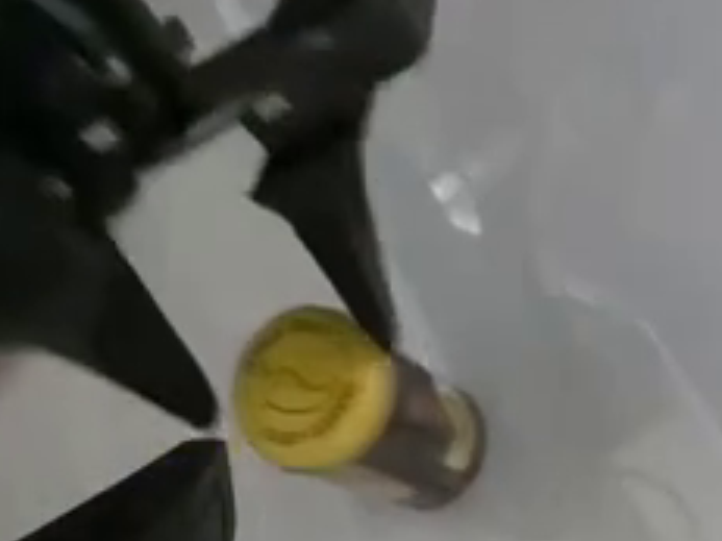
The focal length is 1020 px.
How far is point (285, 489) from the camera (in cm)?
41.5
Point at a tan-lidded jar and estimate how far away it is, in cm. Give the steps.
Position in the image: (348, 417)
Edges: (329, 476), (390, 353)
Span in pixels = √((390 - 329)² + (476 - 353)²) = 137 px
Actual span ≈ 4.0 cm
Depth = focal length · actual span / span in pixels = 1020 · 4.0 / 137 = 29.8 cm
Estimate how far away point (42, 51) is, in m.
0.224
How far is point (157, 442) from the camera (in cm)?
44.5
